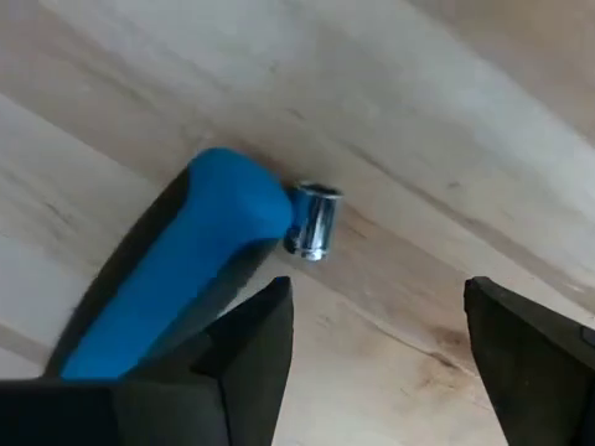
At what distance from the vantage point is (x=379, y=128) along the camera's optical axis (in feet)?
0.386

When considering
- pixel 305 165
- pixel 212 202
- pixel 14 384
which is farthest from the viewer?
pixel 305 165

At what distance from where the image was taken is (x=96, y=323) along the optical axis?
0.380ft

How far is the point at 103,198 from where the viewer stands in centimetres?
13.4

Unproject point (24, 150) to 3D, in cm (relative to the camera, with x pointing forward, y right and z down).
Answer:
(13.2, -8.3, -2.2)

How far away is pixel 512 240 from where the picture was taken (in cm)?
12.4

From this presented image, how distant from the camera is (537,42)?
0.345ft

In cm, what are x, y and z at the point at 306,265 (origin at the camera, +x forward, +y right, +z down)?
(13.4, 0.3, 1.4)

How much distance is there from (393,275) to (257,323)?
68 mm

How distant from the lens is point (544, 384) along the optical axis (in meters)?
0.065

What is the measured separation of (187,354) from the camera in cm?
6.6

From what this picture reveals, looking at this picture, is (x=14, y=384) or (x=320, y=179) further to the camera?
(x=320, y=179)

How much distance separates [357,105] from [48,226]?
0.106 meters

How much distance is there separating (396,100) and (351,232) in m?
0.043

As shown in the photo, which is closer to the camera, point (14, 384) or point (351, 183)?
point (14, 384)

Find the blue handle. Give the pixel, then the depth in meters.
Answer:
(186,273), 0.107 meters

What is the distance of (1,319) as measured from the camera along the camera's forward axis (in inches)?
6.01

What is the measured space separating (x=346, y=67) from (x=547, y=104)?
0.197ft
